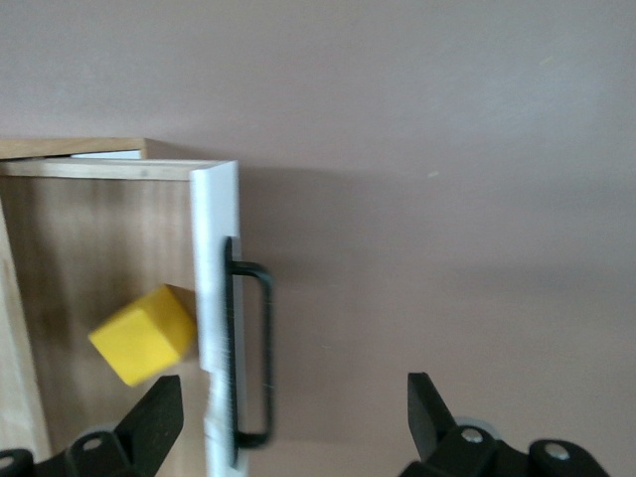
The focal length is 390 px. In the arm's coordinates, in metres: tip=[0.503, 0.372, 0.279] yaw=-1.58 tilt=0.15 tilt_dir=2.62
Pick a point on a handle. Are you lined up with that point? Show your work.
Handle: pixel (268, 348)
Where the gripper would land: (326, 231)
Offset right in the picture ≈ -0.040 m
Offset up in the picture ≈ -0.062 m
Picture right, in the arm's axes = (cos(yaw), sin(yaw)) = (cos(-1.58), sin(-1.58)) = (-0.009, -1.000)
Picture up, in the arm's axes = (-sin(yaw), cos(yaw)) = (1.000, -0.009)
Move = offset right × picture right + offset up × picture up = -0.040 × (-0.009, -1.000) + (-0.062) × (1.000, -0.009) = (-0.062, 0.041) m
New position = tip + move = (0.503, 0.372) + (-0.062, 0.041) = (0.441, 0.413) m
Distance to move = √((-0.062)² + 0.041²) = 0.074 m
Lined up (within 0.02 m)? 0.074 ≥ 0.02, so no
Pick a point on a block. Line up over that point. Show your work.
Block: pixel (141, 335)
Where the gripper would land: (326, 231)
Offset right in the picture ≈ -0.128 m
Offset up in the picture ≈ -0.037 m
Picture right, in the arm's axes = (cos(yaw), sin(yaw)) = (cos(-1.58), sin(-1.58)) = (-0.009, -1.000)
Picture up, in the arm's axes = (-sin(yaw), cos(yaw)) = (1.000, -0.009)
Move = offset right × picture right + offset up × picture up = -0.128 × (-0.009, -1.000) + (-0.037) × (1.000, -0.009) = (-0.036, 0.128) m
New position = tip + move = (0.503, 0.372) + (-0.036, 0.128) = (0.467, 0.500) m
Distance to move = √((-0.036)² + 0.128²) = 0.133 m
Lined up to begin with (within 0.02 m)? 0.133 ≥ 0.02, so no
